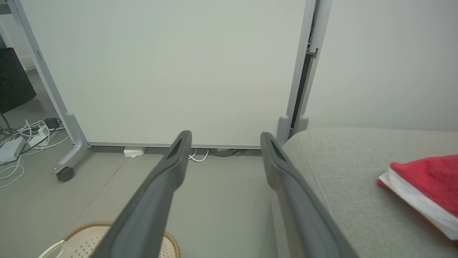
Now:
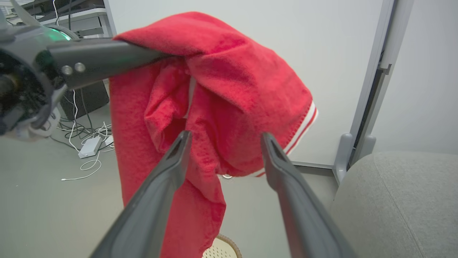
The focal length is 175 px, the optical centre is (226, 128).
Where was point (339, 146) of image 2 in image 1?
[278, 127]
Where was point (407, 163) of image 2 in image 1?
[326, 138]
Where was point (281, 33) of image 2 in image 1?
[214, 14]
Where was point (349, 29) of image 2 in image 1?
[279, 13]
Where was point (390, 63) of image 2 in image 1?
[317, 47]
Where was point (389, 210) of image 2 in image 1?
[308, 182]
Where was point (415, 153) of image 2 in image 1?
[334, 129]
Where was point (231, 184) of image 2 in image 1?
hidden
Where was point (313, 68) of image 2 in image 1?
[249, 52]
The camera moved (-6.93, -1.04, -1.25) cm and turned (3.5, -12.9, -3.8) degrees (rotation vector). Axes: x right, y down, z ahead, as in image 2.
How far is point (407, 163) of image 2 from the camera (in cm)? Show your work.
Same point in image 1: (326, 138)
Lens distortion: too large to triangulate
Depth by eye: about 34.3 cm
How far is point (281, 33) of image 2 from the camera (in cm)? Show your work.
Same point in image 1: (214, 14)
Lens distortion: small
Without the rotation = (214, 14) rotated by (-3.5, 12.9, 3.8) degrees = (260, 28)
Parallax in x = 260 - 281 = -21 px
Pixels from centre = 260 - 226 = 34 px
Depth = (focal length * move right - pixels from centre * move ahead) / parallax = (175 * (-6.93) - 34 * (-1.25)) / (-21) = (-1212.75 - (-42.5)) / (-21) = -1170.25 / (-21) = 55.7 cm
